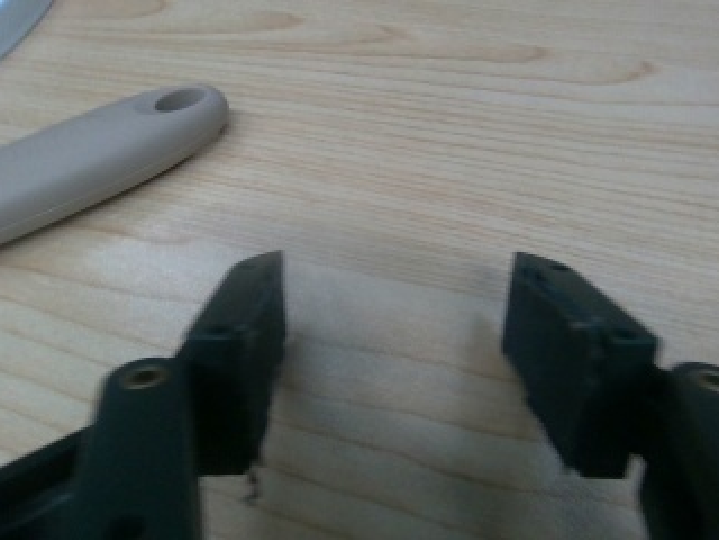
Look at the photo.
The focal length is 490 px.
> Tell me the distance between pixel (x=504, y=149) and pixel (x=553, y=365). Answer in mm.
Around 80 mm
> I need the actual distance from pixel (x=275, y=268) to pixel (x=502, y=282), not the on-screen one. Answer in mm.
Around 57 mm
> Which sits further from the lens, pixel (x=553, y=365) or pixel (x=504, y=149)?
Pixel (x=504, y=149)
